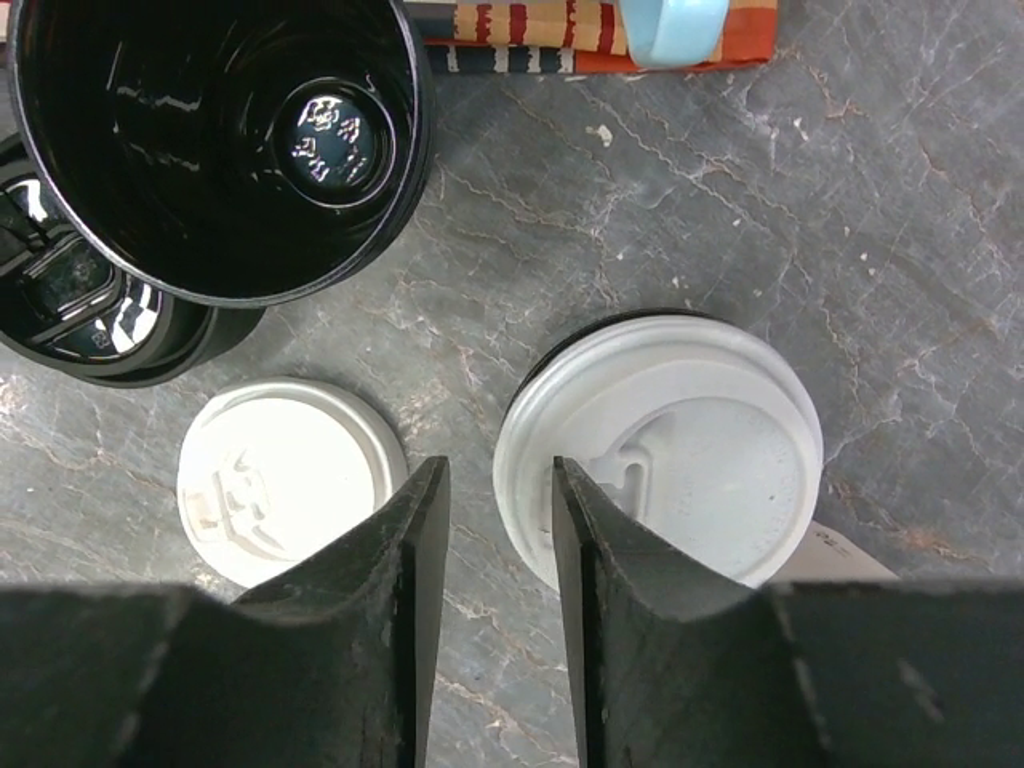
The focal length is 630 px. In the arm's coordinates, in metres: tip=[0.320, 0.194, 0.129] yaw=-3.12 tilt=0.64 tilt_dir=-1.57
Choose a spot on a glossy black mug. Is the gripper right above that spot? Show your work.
Glossy black mug: at (232, 144)
Going straight down, the gripper lands at: (500, 451)
Gap right in the picture ~ -0.086 m
Gap up in the picture ~ 0.085 m
Picture right, in the arm's axes = (cos(yaw), sin(yaw)) = (cos(-3.12), sin(-3.12)) = (-1.000, -0.022)
Picture up, in the arm's axes = (-sin(yaw), cos(yaw)) = (0.022, -1.000)
Move = gap right * picture right + gap up * picture up = -0.086 * (-1.000, -0.022) + 0.085 * (0.022, -1.000) = (0.088, -0.083) m
Target = tip + move = (0.320, 0.194) + (0.088, -0.083) = (0.408, 0.111) m
Length of the move = sqrt(0.088**2 + (-0.083)**2) = 0.121 m
Lined up (within 0.02 m)? 0.121 >= 0.02, so no
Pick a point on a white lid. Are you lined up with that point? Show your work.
White lid: at (290, 463)
Going straight down, the gripper lands at: (500, 451)
Gap right in the picture ~ -0.083 m
Gap up in the picture ~ -0.032 m
Picture right, in the arm's axes = (cos(yaw), sin(yaw)) = (cos(-3.12), sin(-3.12)) = (-1.000, -0.022)
Picture up, in the arm's axes = (-sin(yaw), cos(yaw)) = (0.022, -1.000)
Move = gap right * picture right + gap up * picture up = -0.083 * (-1.000, -0.022) + (-0.032) * (0.022, -1.000) = (0.082, 0.034) m
Target = tip + move = (0.320, 0.194) + (0.082, 0.034) = (0.402, 0.228) m
Length of the move = sqrt(0.082**2 + 0.034**2) = 0.089 m
Lined up (within 0.02 m)? 0.089 >= 0.02, so no
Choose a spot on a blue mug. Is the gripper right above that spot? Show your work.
Blue mug: at (669, 32)
Going straight down, the gripper lands at: (500, 451)
Gap right in the picture ~ 0.040 m
Gap up in the picture ~ 0.101 m
Picture right, in the arm's axes = (cos(yaw), sin(yaw)) = (cos(-3.12), sin(-3.12)) = (-1.000, -0.022)
Picture up, in the arm's axes = (-sin(yaw), cos(yaw)) = (0.022, -1.000)
Move = gap right * picture right + gap up * picture up = 0.040 * (-1.000, -0.022) + 0.101 * (0.022, -1.000) = (-0.038, -0.102) m
Target = tip + move = (0.320, 0.194) + (-0.038, -0.102) = (0.282, 0.092) m
Length of the move = sqrt((-0.038)**2 + (-0.102)**2) = 0.109 m
Lined up (within 0.02 m)? 0.109 >= 0.02, so no
